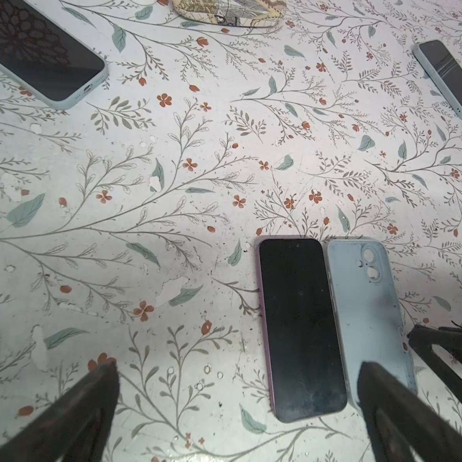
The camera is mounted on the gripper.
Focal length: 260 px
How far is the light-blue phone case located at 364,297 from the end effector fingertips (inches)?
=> Distance is 9 in.
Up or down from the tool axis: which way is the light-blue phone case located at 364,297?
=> Shift down.
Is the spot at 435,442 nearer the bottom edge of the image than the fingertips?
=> Yes.
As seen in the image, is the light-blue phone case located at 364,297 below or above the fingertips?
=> In the image, the light-blue phone case located at 364,297 is above the fingertips.
